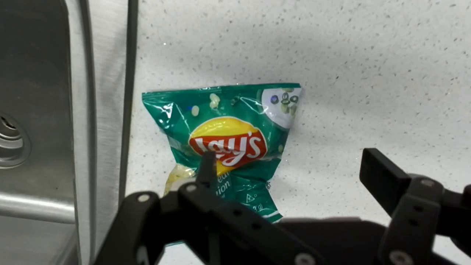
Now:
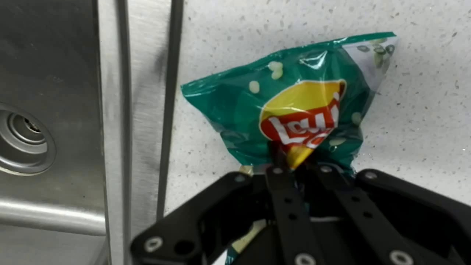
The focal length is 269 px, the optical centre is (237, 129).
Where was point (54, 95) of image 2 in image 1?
[30, 98]
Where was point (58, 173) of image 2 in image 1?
[33, 167]
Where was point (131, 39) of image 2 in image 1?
[96, 71]
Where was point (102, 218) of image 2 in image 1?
[72, 208]
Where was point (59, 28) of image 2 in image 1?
[37, 42]
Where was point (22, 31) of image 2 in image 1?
[2, 42]
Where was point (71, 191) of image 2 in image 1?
[44, 183]
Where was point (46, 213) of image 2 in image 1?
[20, 203]
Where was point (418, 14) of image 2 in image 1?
[309, 63]
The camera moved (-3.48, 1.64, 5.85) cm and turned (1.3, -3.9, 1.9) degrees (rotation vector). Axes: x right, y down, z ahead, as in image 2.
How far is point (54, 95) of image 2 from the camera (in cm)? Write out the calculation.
In image 1: (30, 98)
Lens distortion: small
With the camera's turn undone = (30, 98) rotated by (-1.3, 3.9, -1.9) degrees = (57, 112)
Parallax in y = 112 - 95 = 17 px
Pixels from centre = 112 - 129 = -17 px
Depth = (focal length · move down - pixels from centre · move ahead) / parallax = (269 · 1.64 - (-17) · 5.85) / 17 = (441.16 - (-99.45)) / 17 = 540.61 / 17 = 31.8 cm
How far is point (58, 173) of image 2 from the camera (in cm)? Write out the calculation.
In image 1: (33, 167)
Lens distortion: small
With the camera's turn undone = (33, 167) rotated by (-1.3, 3.9, -1.9) degrees = (61, 177)
Parallax in y = 177 - 173 = 4 px, too small to triangulate
Estimated depth ≈ 38.6 cm
